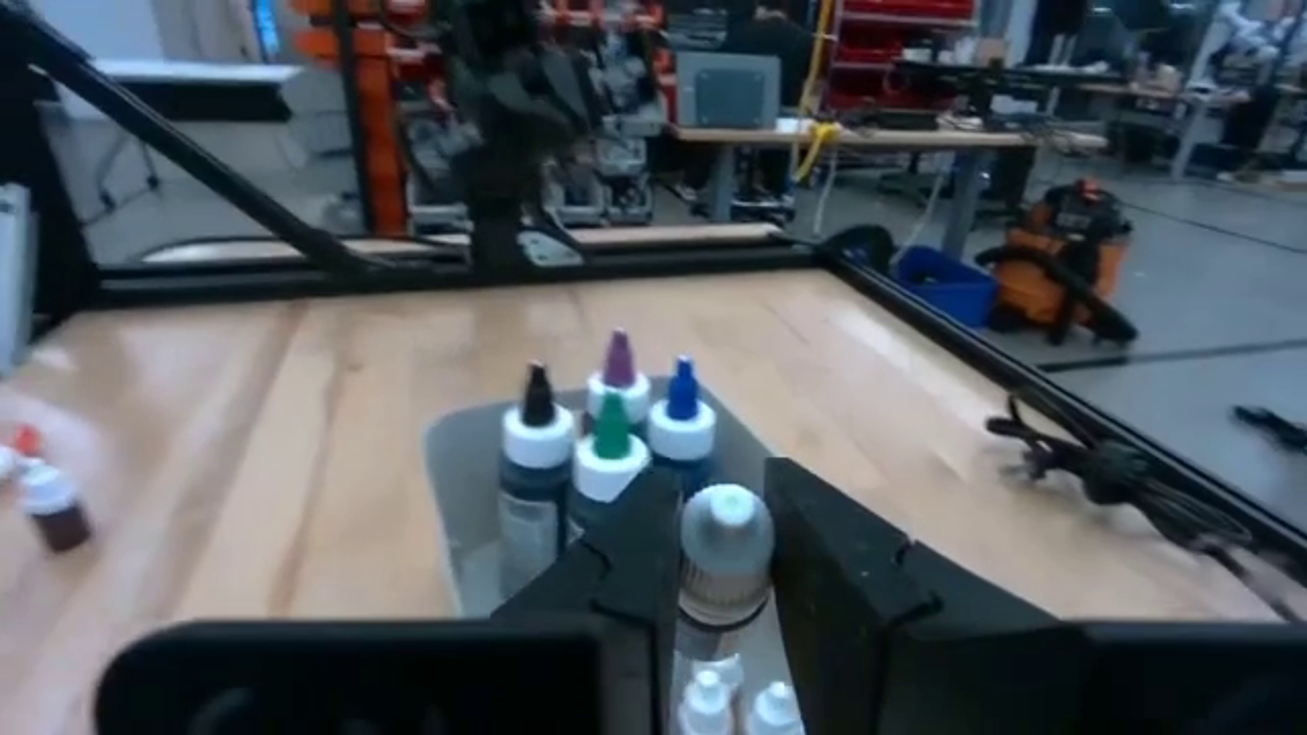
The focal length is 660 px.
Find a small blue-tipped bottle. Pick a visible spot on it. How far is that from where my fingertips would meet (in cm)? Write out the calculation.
Where the fingertips would meet: pixel (720, 483), depth: about 10.9 cm
Small blue-tipped bottle: pixel (683, 417), depth: about 26.7 cm
Forward = object depth - fingertip depth = 26.7 - 10.9 = 15.8 cm
Right of the fingertips: about 0.0 cm
Down from the fingertips: about 0.0 cm
Distance = sqrt(forward^2 + right^2 + down^2) = sqrt(15.8^2 + 0.0^2 + 0.0^2) = 15.8 cm
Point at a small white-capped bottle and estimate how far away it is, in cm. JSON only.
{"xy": [701, 705], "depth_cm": 22.8}
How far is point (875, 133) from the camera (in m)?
2.409
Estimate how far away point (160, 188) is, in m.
3.082
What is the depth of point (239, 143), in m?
2.981
